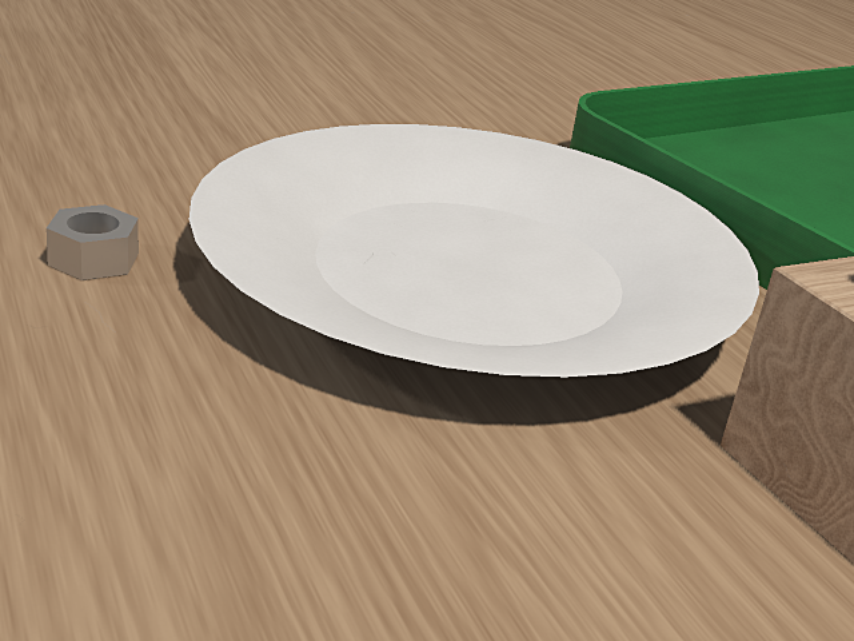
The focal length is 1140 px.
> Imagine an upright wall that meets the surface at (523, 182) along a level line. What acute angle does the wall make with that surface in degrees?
66°
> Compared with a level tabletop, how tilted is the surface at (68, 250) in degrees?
90°
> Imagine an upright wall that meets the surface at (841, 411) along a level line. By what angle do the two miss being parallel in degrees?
0°
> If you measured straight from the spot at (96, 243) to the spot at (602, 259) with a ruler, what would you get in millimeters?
131 mm
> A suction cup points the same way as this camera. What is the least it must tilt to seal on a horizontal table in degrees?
61°
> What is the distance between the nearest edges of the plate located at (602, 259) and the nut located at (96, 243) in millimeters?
14 mm
